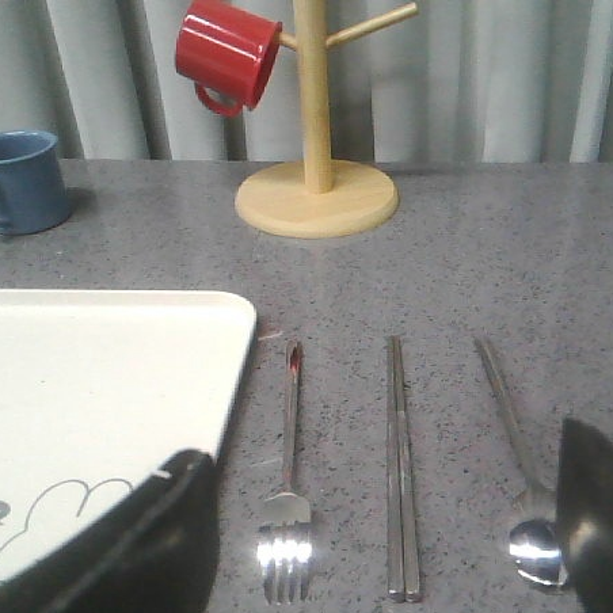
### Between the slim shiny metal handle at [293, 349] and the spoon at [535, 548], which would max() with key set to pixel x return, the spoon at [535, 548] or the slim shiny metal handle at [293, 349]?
The spoon.

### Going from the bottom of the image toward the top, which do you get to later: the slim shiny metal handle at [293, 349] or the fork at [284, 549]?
The slim shiny metal handle.

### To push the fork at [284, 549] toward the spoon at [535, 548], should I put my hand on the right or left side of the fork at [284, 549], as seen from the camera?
Left.

